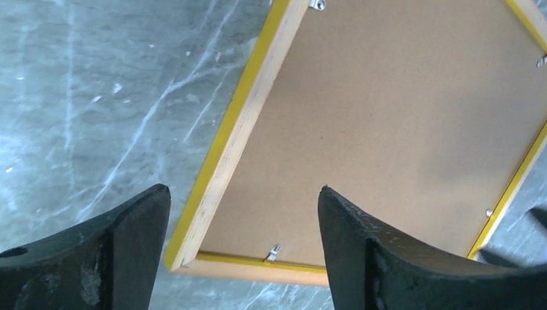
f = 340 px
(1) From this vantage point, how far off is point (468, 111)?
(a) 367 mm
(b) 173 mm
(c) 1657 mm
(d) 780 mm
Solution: (a)
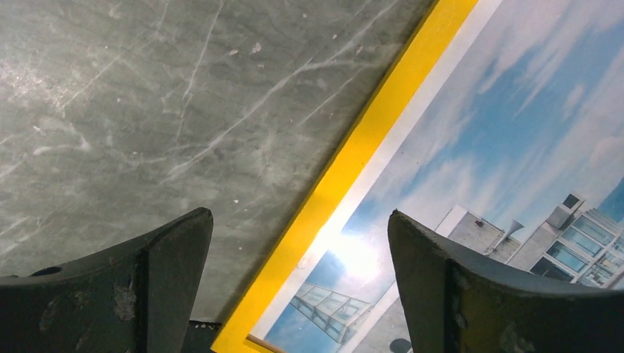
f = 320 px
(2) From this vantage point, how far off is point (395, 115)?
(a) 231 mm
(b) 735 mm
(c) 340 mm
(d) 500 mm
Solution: (a)
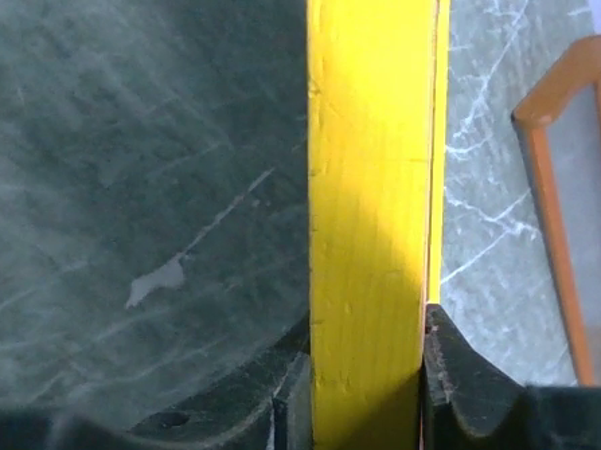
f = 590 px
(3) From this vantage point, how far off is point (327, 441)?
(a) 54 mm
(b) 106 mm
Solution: (b)
